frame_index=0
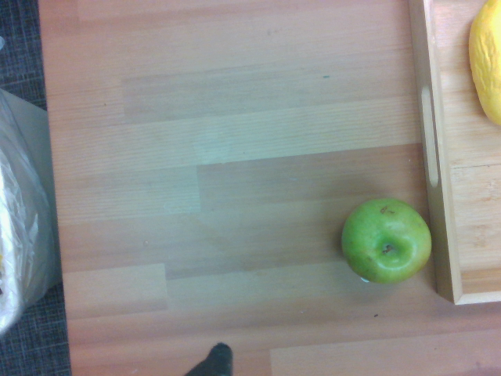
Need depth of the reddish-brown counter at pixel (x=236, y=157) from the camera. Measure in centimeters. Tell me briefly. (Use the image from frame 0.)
Estimated at 43.9 centimeters.

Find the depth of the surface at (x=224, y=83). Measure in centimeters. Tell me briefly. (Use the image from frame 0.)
About 44.2 centimeters.

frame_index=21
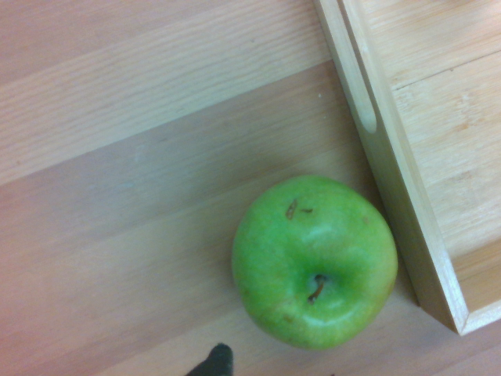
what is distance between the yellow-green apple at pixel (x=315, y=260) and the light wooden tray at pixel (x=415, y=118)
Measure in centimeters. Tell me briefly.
Roughly 11.0 centimeters in a straight line.

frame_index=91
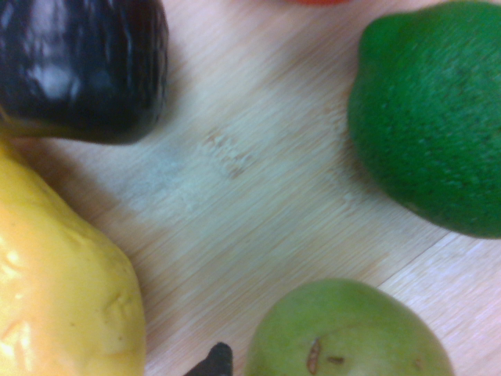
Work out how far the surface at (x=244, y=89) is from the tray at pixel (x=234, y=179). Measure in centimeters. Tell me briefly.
Looks like 3.4 centimeters.

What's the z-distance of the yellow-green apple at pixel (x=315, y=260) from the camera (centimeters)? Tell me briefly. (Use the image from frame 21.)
Maybe 17.9 centimeters.

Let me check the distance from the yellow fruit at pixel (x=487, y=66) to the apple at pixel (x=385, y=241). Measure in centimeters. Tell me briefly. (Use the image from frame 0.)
Straight line: 17.8 centimeters.

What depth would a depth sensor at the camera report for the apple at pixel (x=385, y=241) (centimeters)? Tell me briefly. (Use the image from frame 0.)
About 37.2 centimeters.

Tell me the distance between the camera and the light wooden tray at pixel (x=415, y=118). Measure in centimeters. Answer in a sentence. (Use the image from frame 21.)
That's 24.6 centimeters.

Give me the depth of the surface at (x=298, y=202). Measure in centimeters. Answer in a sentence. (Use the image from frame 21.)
The camera is 18.5 centimeters from the surface at (x=298, y=202).

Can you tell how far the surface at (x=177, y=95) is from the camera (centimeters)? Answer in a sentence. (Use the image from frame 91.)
The camera is 17.7 centimeters from the surface at (x=177, y=95).

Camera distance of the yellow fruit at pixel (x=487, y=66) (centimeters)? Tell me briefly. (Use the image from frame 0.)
Around 40.9 centimeters.

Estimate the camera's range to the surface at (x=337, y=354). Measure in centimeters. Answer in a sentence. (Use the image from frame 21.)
Its depth is about 24.6 centimeters.

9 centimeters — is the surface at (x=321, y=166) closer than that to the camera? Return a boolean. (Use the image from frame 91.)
False

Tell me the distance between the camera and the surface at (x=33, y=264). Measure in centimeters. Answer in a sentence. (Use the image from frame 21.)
I'd estimate 23.0 centimeters.

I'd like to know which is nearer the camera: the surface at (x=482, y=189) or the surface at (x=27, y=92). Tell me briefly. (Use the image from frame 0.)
The surface at (x=482, y=189), by the look of it.

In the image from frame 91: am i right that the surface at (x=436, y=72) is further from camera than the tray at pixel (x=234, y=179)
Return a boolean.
False

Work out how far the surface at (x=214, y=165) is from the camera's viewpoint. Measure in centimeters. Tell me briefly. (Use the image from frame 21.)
Somewhere near 23.8 centimeters.

